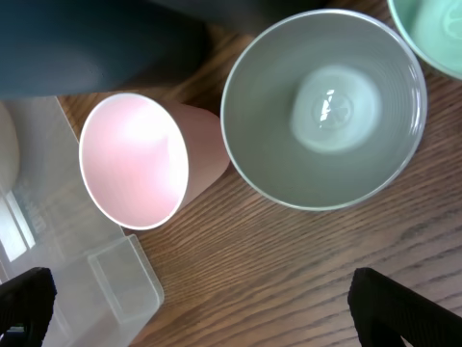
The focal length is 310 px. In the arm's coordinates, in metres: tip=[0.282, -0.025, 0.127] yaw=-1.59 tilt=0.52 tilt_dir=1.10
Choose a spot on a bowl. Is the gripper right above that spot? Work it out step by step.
Bowl: at (325, 97)
Going straight down, the gripper lands at: (290, 186)
Error right in the image ≈ 0.018 m
Error up in the image ≈ 0.059 m
Image right, in the arm's axes = (cos(yaw), sin(yaw)) = (cos(-1.59), sin(-1.59)) = (-0.019, -1.000)
Image up, in the arm's axes = (-sin(yaw), cos(yaw)) = (1.000, -0.019)
Move = error right × image right + error up × image up = 0.018 × (-0.019, -1.000) + 0.059 × (1.000, -0.019) = (0.059, -0.019) m
Target = tip + move = (0.282, -0.025) + (0.059, -0.019) = (0.341, -0.044) m
Length of the move = √(0.059² + (-0.019)²) = 0.062 m
Lined up (within 0.02 m)? 0.062 ≥ 0.02, so no
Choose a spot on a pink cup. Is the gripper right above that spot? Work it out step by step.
Pink cup: at (154, 155)
Going straight down, the gripper lands at: (290, 186)
Error right in the image ≈ -0.089 m
Error up in the image ≈ 0.019 m
Image right, in the arm's axes = (cos(yaw), sin(yaw)) = (cos(-1.59), sin(-1.59)) = (-0.019, -1.000)
Image up, in the arm's axes = (-sin(yaw), cos(yaw)) = (1.000, -0.019)
Move = error right × image right + error up × image up = -0.089 × (-0.019, -1.000) + 0.019 × (1.000, -0.019) = (0.021, 0.089) m
Target = tip + move = (0.282, -0.025) + (0.021, 0.089) = (0.303, 0.064) m
Length of the move = √(0.021² + 0.089²) = 0.091 m
Lined up (within 0.02 m)? 0.091 ≥ 0.02, so no
